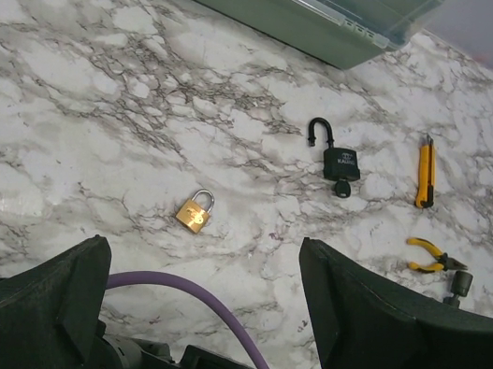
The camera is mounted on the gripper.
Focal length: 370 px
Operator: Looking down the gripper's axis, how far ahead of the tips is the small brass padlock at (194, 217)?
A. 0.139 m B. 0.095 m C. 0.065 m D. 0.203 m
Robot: D
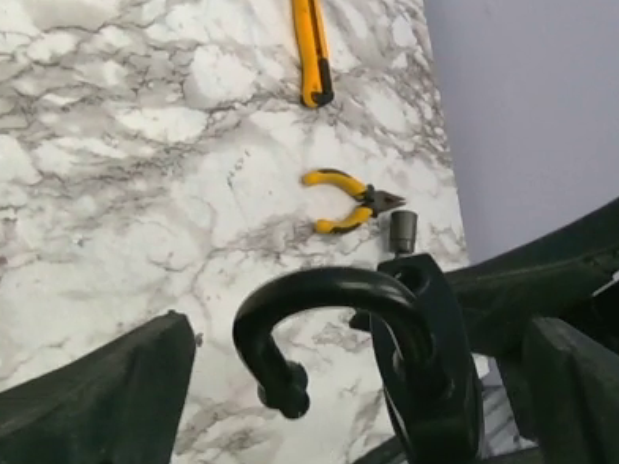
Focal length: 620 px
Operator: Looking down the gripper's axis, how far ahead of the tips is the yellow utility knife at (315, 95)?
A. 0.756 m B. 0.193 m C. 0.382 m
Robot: C
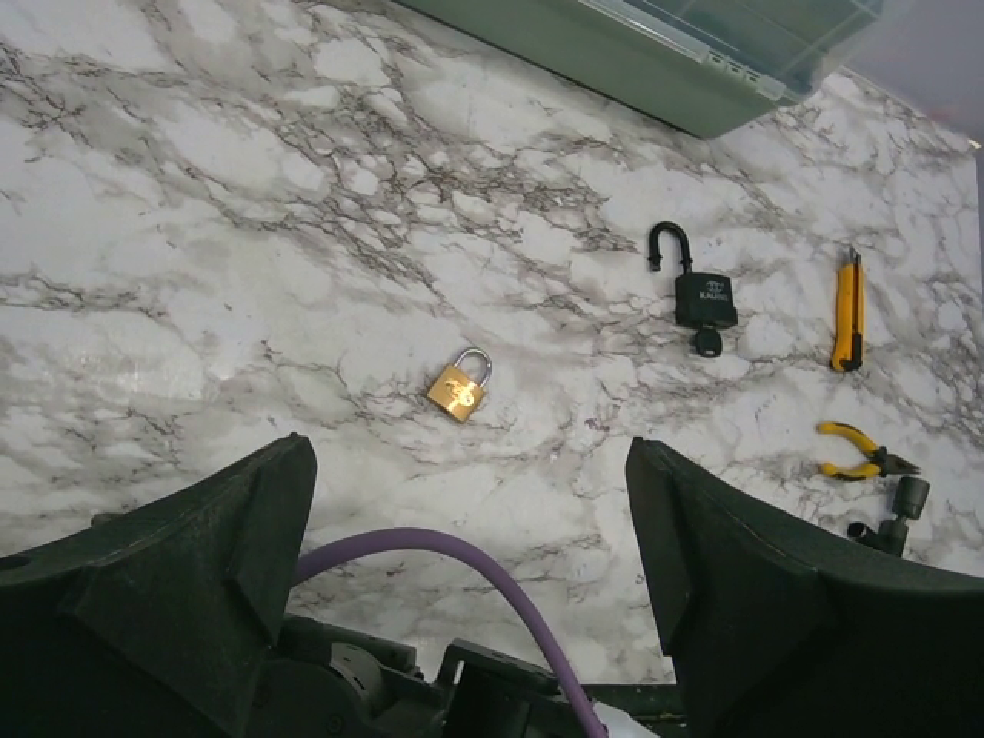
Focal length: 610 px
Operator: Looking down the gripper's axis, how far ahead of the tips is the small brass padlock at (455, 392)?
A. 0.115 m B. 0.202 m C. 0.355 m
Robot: B
